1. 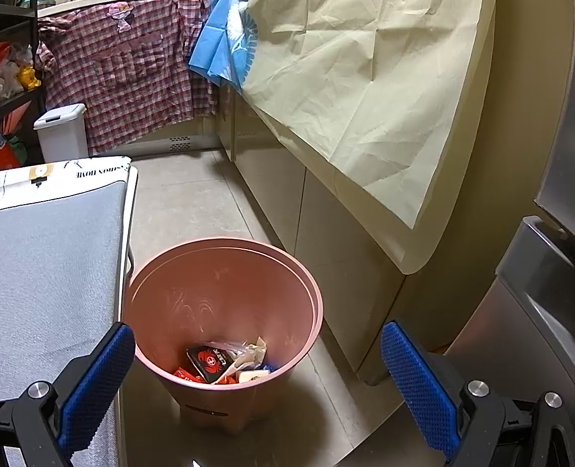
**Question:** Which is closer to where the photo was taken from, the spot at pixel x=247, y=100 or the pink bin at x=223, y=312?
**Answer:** the pink bin at x=223, y=312

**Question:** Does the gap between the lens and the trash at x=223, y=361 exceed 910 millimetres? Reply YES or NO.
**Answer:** NO

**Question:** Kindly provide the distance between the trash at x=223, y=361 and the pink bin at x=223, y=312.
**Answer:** 90 millimetres

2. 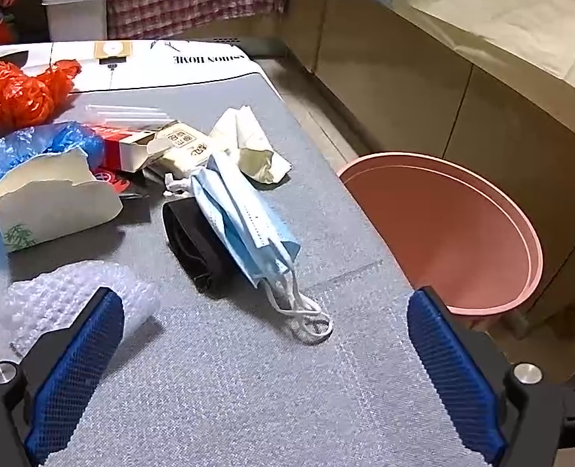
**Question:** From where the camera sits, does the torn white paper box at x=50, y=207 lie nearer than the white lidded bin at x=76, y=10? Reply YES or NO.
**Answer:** YES

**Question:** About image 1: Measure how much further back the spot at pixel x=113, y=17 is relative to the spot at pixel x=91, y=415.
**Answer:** 853 millimetres

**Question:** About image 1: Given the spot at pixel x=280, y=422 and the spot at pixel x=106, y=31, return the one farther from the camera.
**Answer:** the spot at pixel x=106, y=31

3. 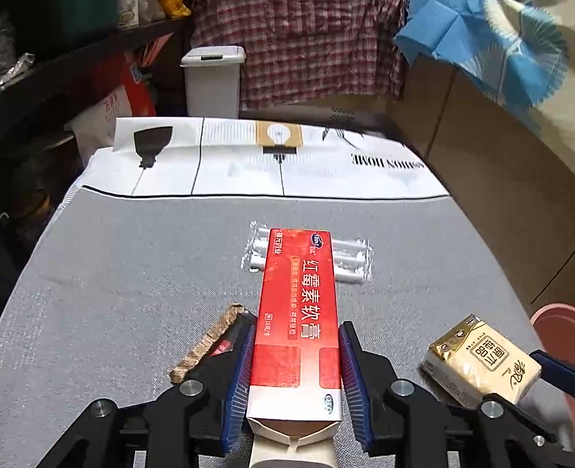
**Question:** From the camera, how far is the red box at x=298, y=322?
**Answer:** 121 millimetres

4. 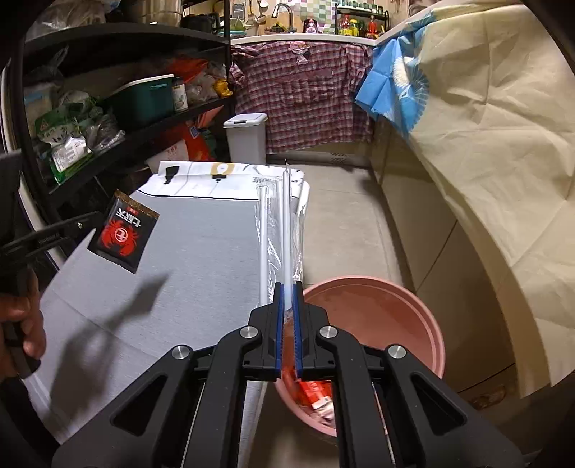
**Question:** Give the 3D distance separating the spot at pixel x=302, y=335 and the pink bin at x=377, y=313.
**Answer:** 338 millimetres

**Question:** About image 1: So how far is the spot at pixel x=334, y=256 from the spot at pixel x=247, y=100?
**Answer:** 396 millimetres

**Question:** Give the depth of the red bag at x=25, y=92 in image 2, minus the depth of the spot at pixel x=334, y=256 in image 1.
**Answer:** -169 millimetres

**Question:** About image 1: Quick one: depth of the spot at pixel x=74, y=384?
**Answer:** 63 millimetres

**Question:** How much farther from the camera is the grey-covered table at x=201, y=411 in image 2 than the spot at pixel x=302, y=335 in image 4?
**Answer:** 121 millimetres

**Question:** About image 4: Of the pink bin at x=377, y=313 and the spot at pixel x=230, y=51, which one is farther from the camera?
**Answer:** the spot at pixel x=230, y=51

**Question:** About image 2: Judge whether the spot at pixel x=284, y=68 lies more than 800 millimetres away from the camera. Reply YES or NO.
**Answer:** YES

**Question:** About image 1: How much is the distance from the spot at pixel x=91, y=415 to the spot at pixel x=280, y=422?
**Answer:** 520 millimetres

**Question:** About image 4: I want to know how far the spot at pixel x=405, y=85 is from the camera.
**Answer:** 458 millimetres

